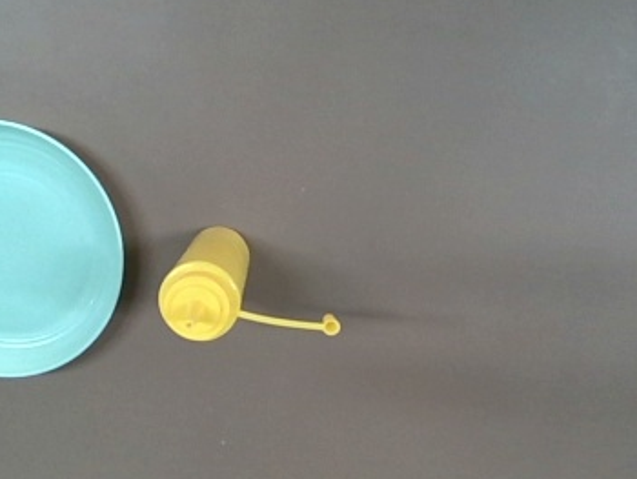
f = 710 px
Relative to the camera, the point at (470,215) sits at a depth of 54.0 centimeters.
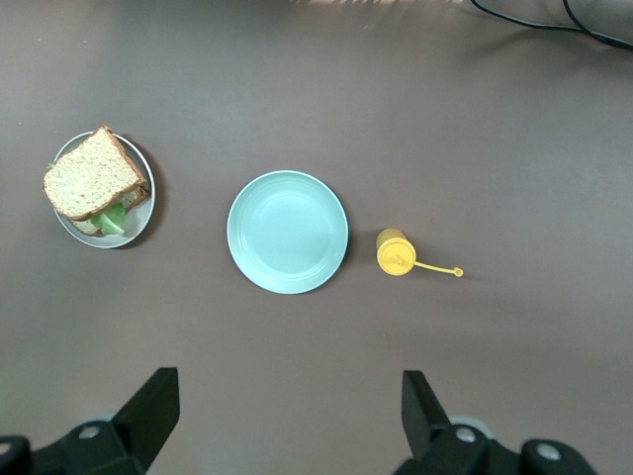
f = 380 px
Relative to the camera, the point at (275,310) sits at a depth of 66.0 centimeters.
